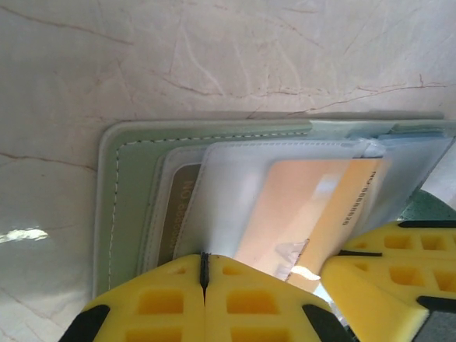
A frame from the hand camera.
Question: Vertically, in the gripper's view, how far is the tan-orange card located at <308, 203> from the jaws' center line? In meters, please.
Answer: 0.013 meters up

Question: Can you confirm the tan-orange card located at <308, 203> lies to the right of the end effector?
Answer: yes

Question: Where along the depth axis is the tan-orange card located at <308, 203>, counting from the camera? In meters, please.
Answer: 0.104 meters

